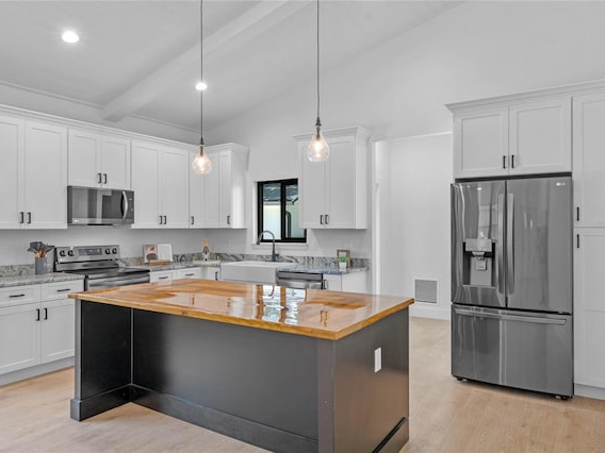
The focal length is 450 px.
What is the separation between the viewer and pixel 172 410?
3.27 m

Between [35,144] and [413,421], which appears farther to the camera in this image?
[35,144]

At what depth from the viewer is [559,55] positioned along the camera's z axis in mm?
4479

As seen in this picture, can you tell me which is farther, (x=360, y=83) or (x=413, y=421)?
(x=360, y=83)

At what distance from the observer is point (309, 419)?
265 centimetres

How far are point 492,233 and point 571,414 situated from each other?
1460 mm

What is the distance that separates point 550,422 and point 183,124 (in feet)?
18.1

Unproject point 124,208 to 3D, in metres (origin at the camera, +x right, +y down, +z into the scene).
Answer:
(-2.06, -0.20, 5.16)

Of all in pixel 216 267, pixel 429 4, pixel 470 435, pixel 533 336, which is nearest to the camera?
pixel 470 435

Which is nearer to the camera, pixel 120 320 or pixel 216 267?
pixel 120 320

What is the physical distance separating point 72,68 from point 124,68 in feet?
1.60

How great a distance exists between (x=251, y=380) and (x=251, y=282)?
2707 mm

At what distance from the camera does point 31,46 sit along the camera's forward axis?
4005 millimetres

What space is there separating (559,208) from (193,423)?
322 cm

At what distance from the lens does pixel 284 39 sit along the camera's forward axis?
195 inches

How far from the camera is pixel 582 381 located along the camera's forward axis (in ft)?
12.0

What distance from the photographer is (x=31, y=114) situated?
4.28 m

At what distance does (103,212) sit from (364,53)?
3.62 meters

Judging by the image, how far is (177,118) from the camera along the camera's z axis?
6206 millimetres

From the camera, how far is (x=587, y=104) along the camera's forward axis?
362 centimetres

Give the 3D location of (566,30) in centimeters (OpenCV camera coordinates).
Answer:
(257, -191, 444)

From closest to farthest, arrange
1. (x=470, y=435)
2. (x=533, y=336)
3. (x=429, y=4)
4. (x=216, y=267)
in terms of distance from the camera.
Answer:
(x=470, y=435)
(x=533, y=336)
(x=429, y=4)
(x=216, y=267)

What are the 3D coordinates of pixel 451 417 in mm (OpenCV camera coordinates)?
(1075, 1385, 3287)
